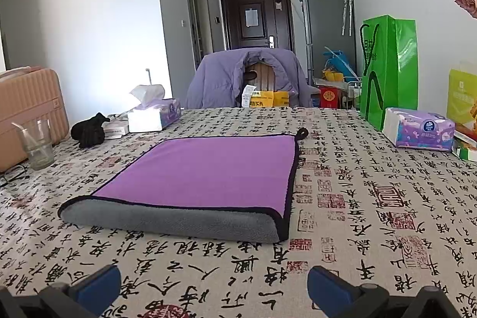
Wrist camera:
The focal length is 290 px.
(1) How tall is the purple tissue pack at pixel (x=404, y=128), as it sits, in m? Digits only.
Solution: 0.066
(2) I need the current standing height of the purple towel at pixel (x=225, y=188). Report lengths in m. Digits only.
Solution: 0.019
